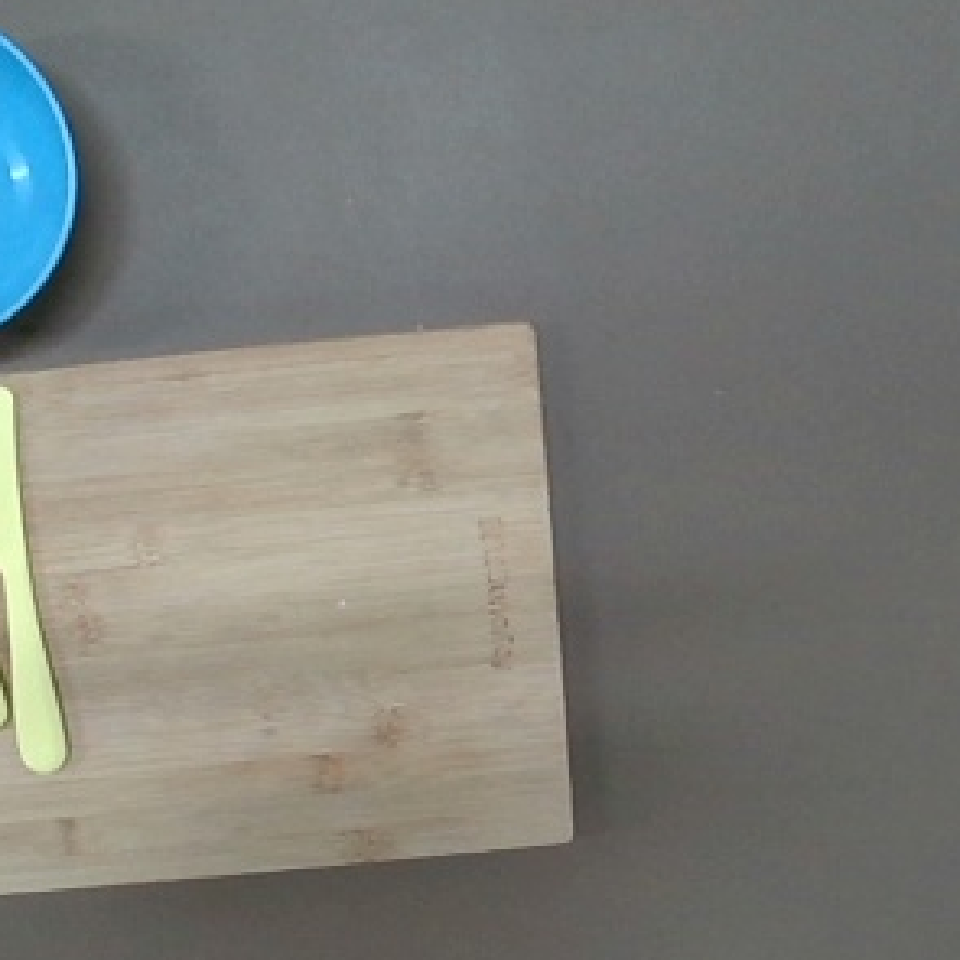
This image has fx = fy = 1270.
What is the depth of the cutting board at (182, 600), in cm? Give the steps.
Physical span ≈ 23.9 cm
Endpoints: (160, 359), (209, 878)
Span in the image = √((209 − 160)² + (878 − 359)²) = 521 px
Distance = focal length × physical span ÷ span in the image = 1270 × 23.9 ÷ 521 = 58.3 cm
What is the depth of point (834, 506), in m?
0.571
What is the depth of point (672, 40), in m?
0.542
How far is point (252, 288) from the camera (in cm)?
55.8
